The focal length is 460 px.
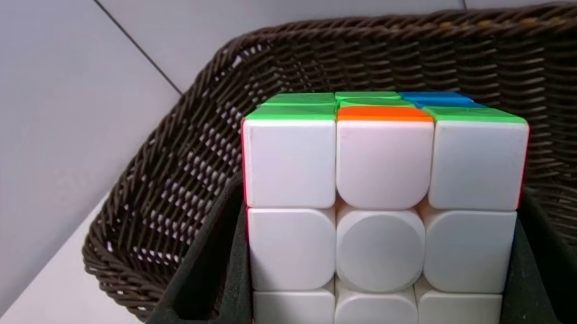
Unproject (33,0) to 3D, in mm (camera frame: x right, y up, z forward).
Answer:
(-238, 150, 463)

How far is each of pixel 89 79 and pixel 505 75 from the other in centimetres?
42.8

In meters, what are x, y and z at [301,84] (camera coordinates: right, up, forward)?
(0.010, 0.056, 0.339)

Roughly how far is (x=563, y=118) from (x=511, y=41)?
1.94 inches

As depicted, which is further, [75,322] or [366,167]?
[75,322]

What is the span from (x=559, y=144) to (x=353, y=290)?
0.19m

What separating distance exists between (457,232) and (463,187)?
10 millimetres

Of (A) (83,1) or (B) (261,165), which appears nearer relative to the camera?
(B) (261,165)

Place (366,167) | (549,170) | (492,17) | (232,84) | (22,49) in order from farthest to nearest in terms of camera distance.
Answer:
(22,49) → (232,84) → (549,170) → (492,17) → (366,167)

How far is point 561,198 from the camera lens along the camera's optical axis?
23.9 centimetres

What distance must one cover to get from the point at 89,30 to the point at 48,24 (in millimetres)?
39

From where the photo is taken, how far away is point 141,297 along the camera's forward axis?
231mm

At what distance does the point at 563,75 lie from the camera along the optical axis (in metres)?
0.21

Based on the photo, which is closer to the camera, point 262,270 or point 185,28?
point 262,270

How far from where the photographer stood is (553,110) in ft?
0.73

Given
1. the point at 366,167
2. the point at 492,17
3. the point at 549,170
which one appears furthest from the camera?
the point at 549,170

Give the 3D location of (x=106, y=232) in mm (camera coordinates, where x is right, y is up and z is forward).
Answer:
(-111, -44, 288)

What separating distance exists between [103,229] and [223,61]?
0.14 metres

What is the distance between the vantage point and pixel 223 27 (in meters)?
0.40

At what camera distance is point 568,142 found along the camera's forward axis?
229 mm

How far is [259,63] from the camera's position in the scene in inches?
13.61

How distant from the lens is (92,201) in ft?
1.76

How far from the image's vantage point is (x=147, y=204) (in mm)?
312
